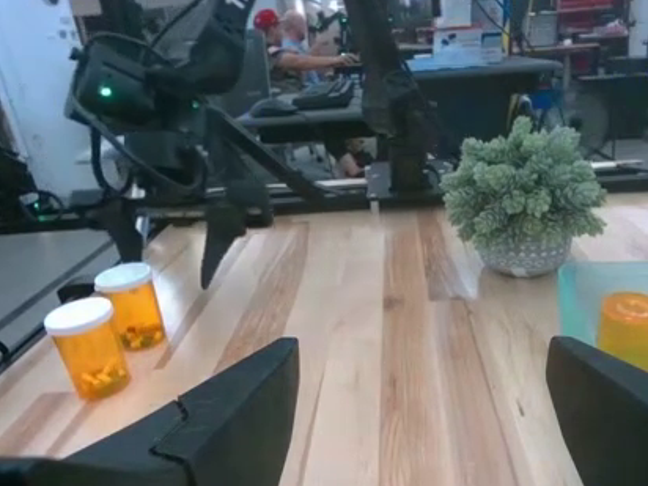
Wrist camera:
Q: How long is the pill bottle located at (79, 321) at its longest point? Give it in inches. Tell me briefly.
A: Estimated 2.9 inches.
Q: How far into the scene is the pill bottle located at (79, 321), counting from the camera? Give it in inches. Tell me briefly.
A: About 13.9 inches.
